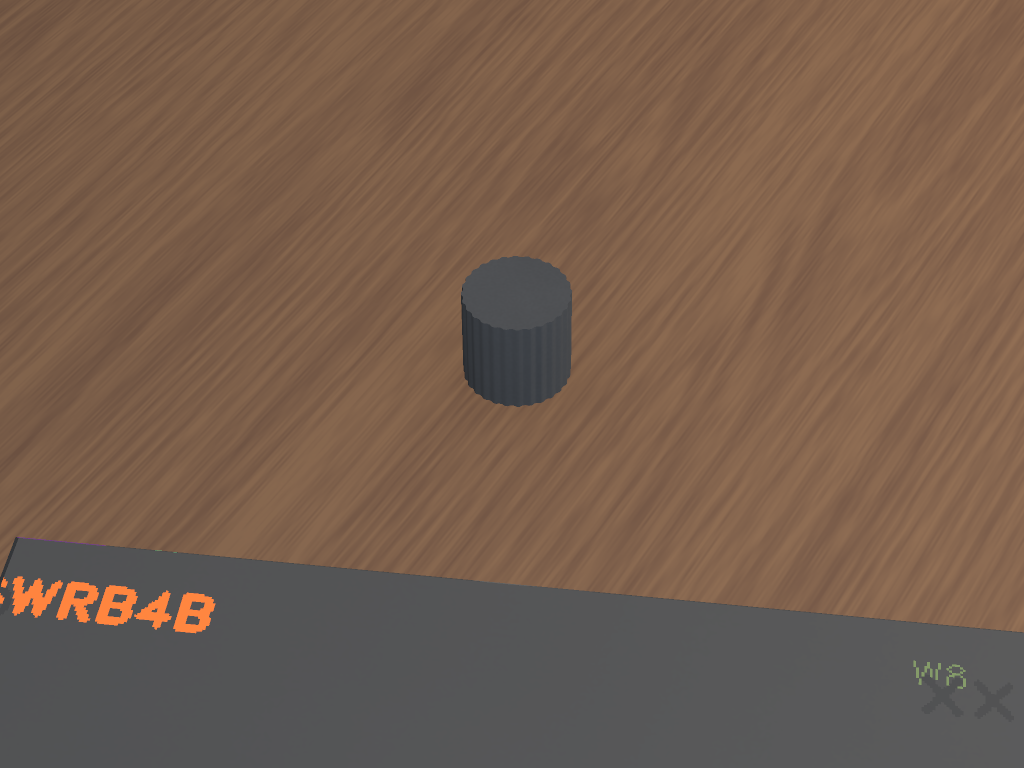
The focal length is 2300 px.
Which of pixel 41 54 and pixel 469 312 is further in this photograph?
pixel 41 54

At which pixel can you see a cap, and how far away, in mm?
(516, 330), 536 mm

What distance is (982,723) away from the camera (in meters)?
0.284

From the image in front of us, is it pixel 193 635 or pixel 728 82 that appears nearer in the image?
pixel 193 635

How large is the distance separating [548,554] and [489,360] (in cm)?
5.3

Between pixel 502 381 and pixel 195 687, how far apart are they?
0.265m

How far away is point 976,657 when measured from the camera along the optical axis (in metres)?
0.291

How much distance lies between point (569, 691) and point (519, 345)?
10.08 inches

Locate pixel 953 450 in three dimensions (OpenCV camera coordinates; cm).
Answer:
(10.4, 1.6, 54.2)

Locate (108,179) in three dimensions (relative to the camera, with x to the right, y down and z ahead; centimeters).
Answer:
(-10.8, -5.5, 61.7)

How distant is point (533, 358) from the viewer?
544mm

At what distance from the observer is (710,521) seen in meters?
0.527

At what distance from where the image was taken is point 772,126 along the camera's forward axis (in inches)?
24.83

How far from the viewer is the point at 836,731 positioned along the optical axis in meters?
0.283

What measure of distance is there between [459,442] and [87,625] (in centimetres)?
25.3

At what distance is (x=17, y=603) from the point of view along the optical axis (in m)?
0.299

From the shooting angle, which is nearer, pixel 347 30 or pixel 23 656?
pixel 23 656

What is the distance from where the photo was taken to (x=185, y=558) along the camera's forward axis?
0.998ft
